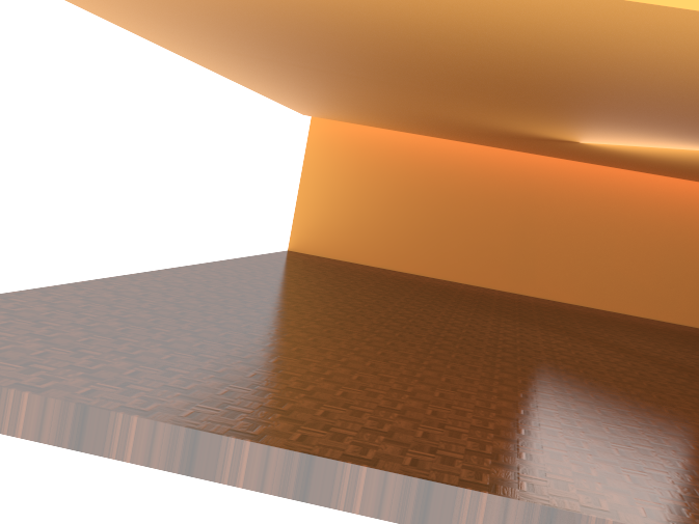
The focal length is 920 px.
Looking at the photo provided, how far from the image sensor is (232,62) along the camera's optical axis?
697 cm

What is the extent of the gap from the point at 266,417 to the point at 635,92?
2707 millimetres

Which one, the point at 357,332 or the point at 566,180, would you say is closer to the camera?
the point at 357,332

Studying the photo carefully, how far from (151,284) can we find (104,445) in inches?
134

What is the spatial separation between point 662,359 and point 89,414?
17.6 ft

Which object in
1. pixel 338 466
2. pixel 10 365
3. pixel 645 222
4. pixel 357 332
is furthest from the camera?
pixel 645 222

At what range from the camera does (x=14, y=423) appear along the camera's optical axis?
11.3ft

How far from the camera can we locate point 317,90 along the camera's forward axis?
26.1 ft

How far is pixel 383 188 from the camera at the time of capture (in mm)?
11610

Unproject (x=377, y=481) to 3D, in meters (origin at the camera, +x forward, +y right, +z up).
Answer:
(3.21, 0.10, -0.75)

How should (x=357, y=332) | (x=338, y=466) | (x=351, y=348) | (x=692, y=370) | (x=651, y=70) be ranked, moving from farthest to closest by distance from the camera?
(x=692, y=370) > (x=357, y=332) > (x=351, y=348) > (x=651, y=70) > (x=338, y=466)

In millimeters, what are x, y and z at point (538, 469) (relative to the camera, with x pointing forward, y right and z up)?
(3552, 726, -795)

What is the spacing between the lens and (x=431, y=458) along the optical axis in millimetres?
3462

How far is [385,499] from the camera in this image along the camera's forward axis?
126 inches

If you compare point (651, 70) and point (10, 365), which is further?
point (651, 70)

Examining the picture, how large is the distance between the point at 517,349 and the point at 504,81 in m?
2.16

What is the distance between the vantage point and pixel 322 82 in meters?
7.20

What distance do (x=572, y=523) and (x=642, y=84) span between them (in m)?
2.42

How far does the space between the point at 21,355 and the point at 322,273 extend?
582 centimetres

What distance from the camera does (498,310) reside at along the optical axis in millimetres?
9018

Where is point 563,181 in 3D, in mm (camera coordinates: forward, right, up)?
(11213, 2638, 997)

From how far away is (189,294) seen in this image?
21.5 ft

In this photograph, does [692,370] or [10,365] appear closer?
[10,365]
